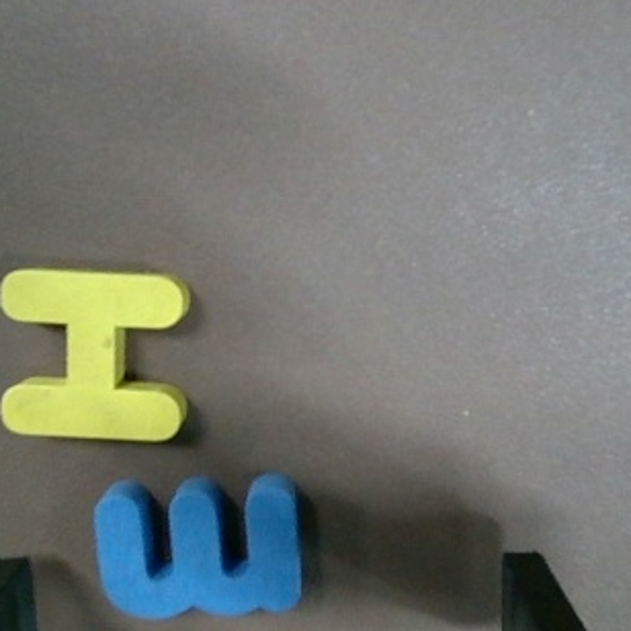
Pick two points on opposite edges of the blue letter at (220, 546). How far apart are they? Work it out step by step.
Physical span ~ 3.8 cm
Endpoints: (98, 553), (302, 542)
Span in the image = sqrt((302 - 98)**2 + (553 - 542)**2) = 204 px
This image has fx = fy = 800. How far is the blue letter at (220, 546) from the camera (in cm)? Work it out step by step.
Distance from the camera = focal length * physical span / span in the image = 800 * 3.8 / 204 = 14.9 cm
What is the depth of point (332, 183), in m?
0.144
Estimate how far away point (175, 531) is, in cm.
14.5
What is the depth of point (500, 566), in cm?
15.3
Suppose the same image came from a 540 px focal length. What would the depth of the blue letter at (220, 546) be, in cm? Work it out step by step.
Distance from the camera = focal length * physical span / span in the image = 540 * 3.8 / 204 = 10.1 cm
